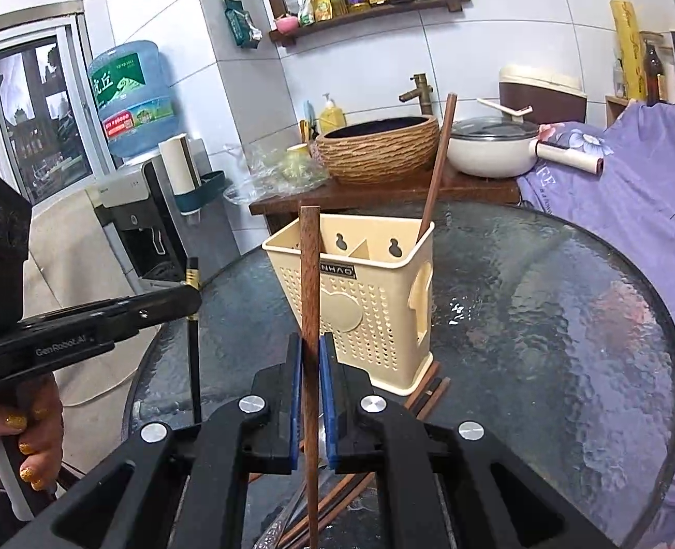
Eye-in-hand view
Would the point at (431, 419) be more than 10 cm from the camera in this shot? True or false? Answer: true
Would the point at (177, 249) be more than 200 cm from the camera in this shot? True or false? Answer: false
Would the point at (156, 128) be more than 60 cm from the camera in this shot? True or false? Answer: true
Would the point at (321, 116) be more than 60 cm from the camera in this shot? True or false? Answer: true
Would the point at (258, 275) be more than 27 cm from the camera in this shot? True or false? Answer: true
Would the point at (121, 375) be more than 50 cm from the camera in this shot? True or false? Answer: true
